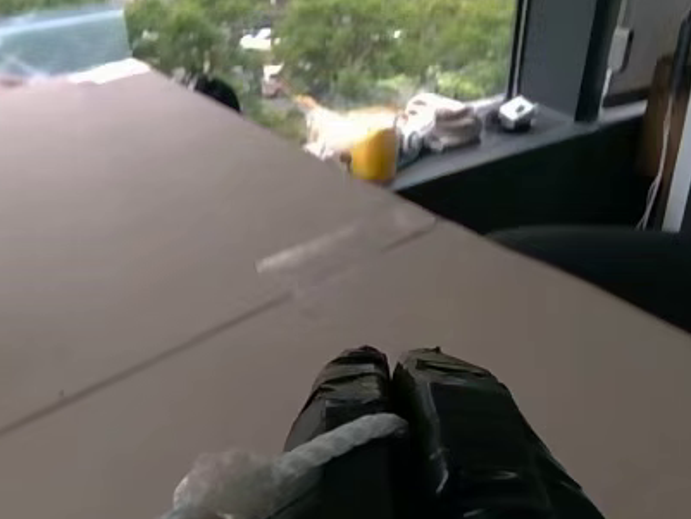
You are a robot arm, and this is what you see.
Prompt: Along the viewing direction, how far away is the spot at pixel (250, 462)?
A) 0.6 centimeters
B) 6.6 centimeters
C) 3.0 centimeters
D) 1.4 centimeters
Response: B

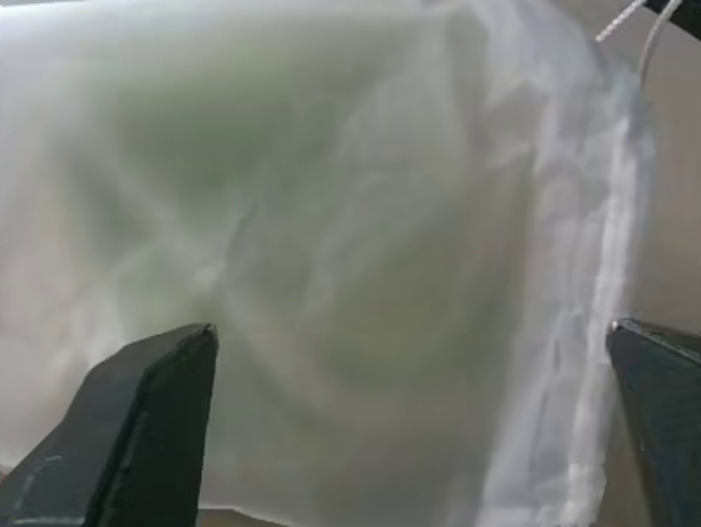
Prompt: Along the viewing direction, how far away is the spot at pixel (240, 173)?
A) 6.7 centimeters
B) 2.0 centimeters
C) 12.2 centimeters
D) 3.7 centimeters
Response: C

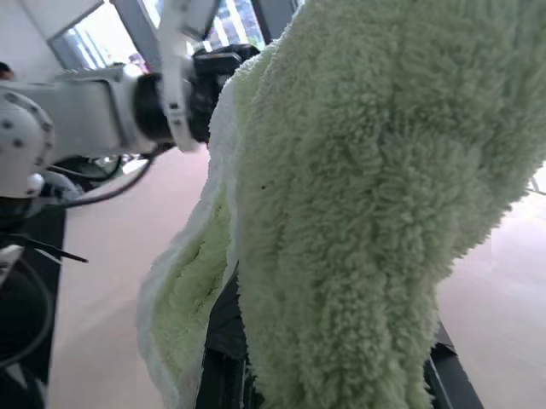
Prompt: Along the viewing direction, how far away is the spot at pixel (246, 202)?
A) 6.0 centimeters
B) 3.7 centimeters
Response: A

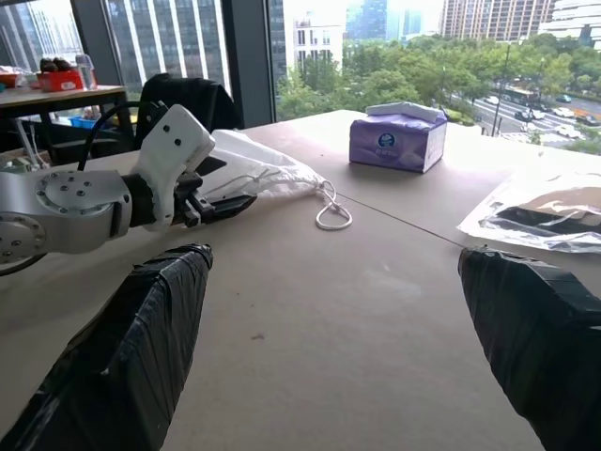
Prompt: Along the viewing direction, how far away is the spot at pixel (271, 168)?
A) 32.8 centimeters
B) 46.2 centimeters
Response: B

